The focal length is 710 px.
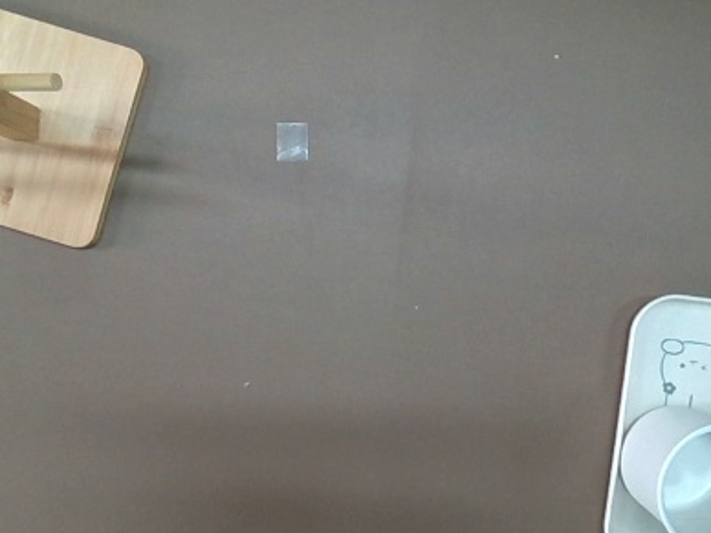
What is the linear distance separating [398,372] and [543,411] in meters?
0.119

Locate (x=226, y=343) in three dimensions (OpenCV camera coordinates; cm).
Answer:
(-10.1, 6.1, 55.4)

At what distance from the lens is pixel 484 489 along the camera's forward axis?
55.8cm

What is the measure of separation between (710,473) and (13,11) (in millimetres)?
658

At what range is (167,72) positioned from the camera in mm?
555

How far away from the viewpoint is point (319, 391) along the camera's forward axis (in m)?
0.555

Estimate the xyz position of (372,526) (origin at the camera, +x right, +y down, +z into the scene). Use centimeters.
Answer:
(1.4, 20.7, 55.5)

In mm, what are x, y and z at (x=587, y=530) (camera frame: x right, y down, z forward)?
(184, 210, 560)

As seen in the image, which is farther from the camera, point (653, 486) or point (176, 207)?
point (176, 207)

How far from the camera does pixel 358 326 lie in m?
0.557

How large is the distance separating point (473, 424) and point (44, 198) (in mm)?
378

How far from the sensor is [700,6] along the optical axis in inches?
22.31

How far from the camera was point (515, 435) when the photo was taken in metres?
0.559

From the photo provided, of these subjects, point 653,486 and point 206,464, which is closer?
point 653,486

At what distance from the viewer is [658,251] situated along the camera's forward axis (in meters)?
0.564

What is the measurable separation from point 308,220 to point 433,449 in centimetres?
20.5

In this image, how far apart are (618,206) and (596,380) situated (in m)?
0.138

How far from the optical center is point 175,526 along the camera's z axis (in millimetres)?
551

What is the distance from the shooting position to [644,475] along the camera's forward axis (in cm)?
50.9

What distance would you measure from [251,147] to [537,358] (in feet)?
0.913
